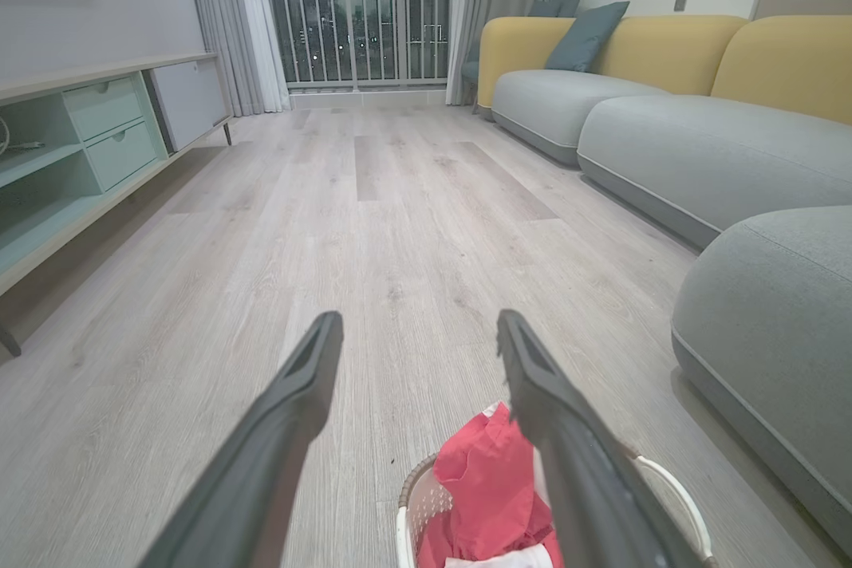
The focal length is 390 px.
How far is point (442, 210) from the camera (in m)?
1.56
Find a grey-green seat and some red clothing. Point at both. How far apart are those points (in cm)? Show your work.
Grey-green seat: at (807, 320), depth ≈ 47.9 cm
Red clothing: at (495, 523), depth ≈ 46.7 cm
Offset across the image ≈ 47.5 cm
Depth offset = 47.9 - 46.7 = 1.2 cm
Total distance = √(offset across the image² + depth offset²) = √(47.5² + 1.2²) = 47.5 cm
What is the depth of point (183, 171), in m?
2.06
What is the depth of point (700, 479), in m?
0.60
